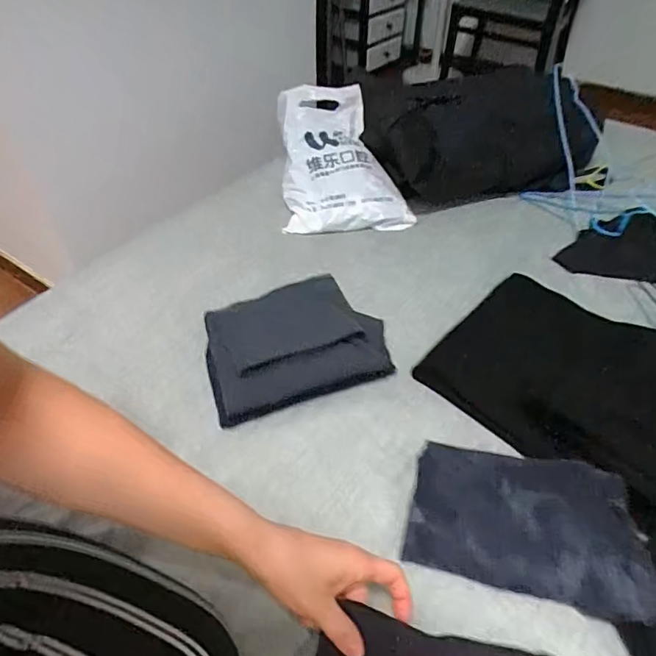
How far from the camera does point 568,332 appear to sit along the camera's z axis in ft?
2.047

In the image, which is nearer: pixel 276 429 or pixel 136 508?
pixel 136 508

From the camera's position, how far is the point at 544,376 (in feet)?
1.901

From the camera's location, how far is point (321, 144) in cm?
94.8

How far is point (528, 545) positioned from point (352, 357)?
0.884 feet

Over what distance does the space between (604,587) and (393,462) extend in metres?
0.220

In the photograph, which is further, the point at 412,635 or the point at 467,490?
the point at 467,490

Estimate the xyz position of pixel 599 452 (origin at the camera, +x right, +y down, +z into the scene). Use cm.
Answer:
(27.4, 12.6, 50.6)

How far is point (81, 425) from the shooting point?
0.360 metres

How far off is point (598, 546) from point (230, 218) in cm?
76.0

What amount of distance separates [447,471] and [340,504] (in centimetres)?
11.7

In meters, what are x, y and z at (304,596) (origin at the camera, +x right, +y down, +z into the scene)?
(-0.018, 0.202, 0.380)

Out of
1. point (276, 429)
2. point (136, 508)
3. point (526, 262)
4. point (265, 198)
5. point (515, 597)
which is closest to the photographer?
point (136, 508)

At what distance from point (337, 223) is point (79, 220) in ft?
1.771

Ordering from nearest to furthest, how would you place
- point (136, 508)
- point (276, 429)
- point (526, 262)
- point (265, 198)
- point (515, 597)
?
point (136, 508) < point (515, 597) < point (276, 429) < point (526, 262) < point (265, 198)

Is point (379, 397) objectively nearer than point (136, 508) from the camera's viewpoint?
No

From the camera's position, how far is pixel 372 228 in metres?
0.888

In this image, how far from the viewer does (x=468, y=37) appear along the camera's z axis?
2263mm

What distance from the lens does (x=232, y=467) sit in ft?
1.818

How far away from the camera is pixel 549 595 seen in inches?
17.82

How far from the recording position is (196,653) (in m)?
0.354

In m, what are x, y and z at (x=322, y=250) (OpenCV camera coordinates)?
(-0.009, -0.132, 0.857)

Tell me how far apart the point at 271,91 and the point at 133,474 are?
759 mm
